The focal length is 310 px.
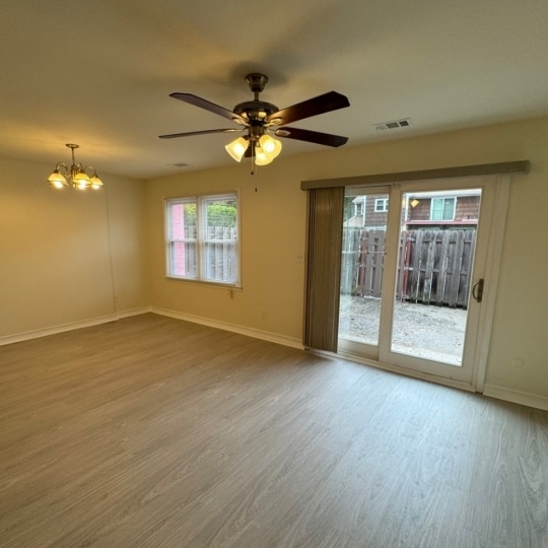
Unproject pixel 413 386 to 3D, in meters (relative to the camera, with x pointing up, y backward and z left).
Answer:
(-1.18, -3.24, -1.45)

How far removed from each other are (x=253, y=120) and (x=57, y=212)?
13.9 ft

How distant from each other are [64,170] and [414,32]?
16.4 ft

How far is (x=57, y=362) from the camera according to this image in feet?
12.0

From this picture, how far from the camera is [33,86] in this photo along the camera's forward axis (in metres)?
2.15

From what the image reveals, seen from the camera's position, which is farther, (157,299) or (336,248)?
(157,299)

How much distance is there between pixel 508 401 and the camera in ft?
9.80

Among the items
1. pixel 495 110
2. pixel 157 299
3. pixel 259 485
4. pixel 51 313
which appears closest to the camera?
pixel 259 485

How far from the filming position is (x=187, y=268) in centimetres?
562

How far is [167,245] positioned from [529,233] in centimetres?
516

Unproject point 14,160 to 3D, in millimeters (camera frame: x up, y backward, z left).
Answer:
(1546, -4209, 3567)

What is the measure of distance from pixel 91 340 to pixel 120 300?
1.32 metres

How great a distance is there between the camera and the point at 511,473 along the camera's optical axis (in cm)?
206

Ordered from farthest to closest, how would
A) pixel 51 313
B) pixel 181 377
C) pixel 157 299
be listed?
pixel 157 299, pixel 51 313, pixel 181 377

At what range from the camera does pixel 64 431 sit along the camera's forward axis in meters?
2.36

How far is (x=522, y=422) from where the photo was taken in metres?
2.64

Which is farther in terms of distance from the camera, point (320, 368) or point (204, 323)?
point (204, 323)

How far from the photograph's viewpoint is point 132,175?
5.45m

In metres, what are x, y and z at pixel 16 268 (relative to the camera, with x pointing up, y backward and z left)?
(0.07, -4.31, 3.67)

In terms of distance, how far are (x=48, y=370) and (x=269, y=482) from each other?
297 centimetres

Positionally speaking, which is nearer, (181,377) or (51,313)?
(181,377)

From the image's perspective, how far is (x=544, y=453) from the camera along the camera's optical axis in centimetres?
226

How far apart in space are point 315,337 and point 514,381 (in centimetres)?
206
